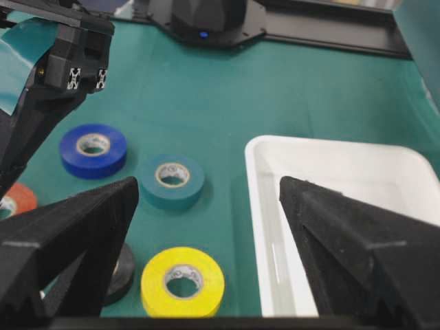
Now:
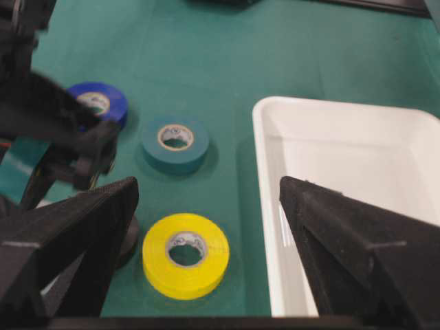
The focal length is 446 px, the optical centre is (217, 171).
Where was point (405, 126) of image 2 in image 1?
[390, 162]
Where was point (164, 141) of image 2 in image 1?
[162, 178]
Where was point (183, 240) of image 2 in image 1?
[180, 273]
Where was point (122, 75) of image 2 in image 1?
[122, 117]
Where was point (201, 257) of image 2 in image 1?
[197, 289]
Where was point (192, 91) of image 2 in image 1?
[188, 131]
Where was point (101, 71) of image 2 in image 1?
[102, 113]
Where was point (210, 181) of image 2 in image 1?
[206, 216]
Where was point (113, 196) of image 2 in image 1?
on the gripper
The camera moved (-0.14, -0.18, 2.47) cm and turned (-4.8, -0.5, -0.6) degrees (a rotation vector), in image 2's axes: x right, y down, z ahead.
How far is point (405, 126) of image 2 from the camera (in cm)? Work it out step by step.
Match in image 1: (390, 162)
Lens distortion: small
Corrected for the turn = (390, 162) rotated by (4.8, 0.5, 0.6) degrees = (396, 126)
Disparity in x = 396 - 405 = -9 px, too small to triangulate
Depth by eye: about 51.6 cm
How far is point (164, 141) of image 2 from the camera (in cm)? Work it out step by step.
Match in image 1: (162, 178)
Lens distortion: small
Corrected for the turn = (162, 178) rotated by (4.8, 0.5, 0.6) degrees = (166, 140)
Disparity in x = 166 - 164 = 2 px, too small to triangulate
Depth by eye: about 47.5 cm
